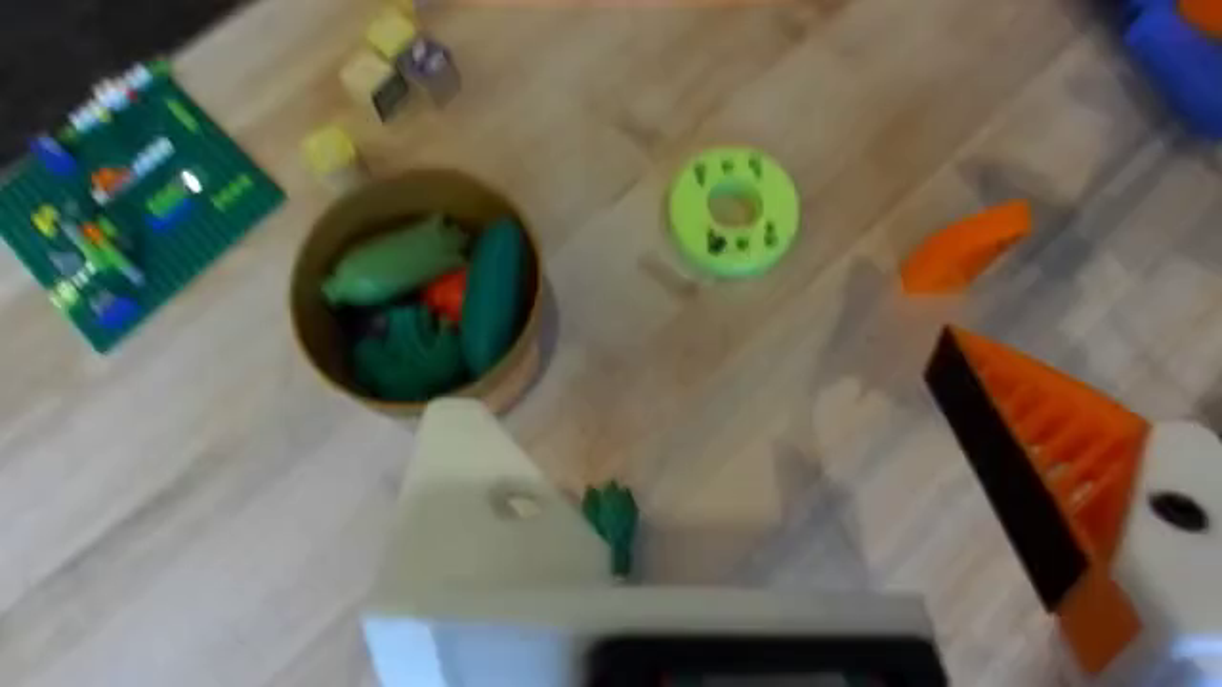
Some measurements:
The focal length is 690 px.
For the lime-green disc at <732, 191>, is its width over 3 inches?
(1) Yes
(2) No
(1)
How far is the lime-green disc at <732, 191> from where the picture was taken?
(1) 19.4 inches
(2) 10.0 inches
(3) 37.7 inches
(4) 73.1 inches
(1)
